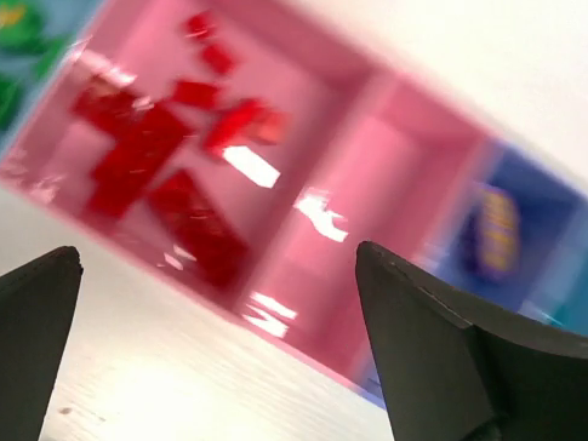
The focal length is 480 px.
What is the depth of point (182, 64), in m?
0.32
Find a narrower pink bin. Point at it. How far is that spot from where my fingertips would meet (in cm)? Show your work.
Where the fingertips would meet: at (217, 254), depth ≈ 14.9 cm
Narrower pink bin: at (389, 183), depth ≈ 33.4 cm
Ahead = object depth - fingertip depth = 33.4 - 14.9 = 18.5 cm
Right of the fingertips ≈ 11.4 cm
Down from the fingertips ≈ -2.5 cm
Distance = √(ahead² + right² + down²) = √(18.5² + 11.4² + (-2.5)²) = 21.9 cm
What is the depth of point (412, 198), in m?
0.32
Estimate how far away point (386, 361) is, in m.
0.12
